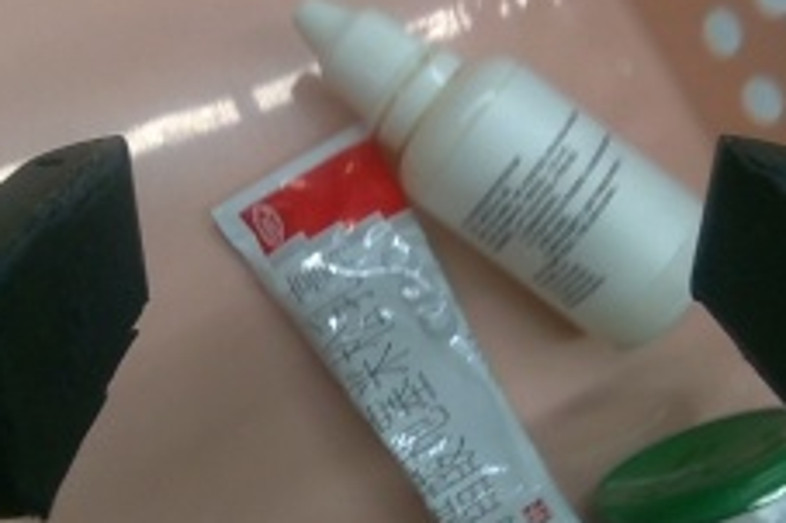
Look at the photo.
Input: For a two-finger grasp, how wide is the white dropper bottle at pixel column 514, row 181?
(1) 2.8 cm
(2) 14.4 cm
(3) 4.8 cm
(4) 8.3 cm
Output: (1)
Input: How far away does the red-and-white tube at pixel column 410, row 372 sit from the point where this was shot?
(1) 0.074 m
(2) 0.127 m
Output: (2)
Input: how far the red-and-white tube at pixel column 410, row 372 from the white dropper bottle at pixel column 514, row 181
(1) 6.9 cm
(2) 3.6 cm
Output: (2)
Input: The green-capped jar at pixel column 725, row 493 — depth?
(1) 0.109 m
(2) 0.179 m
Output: (1)
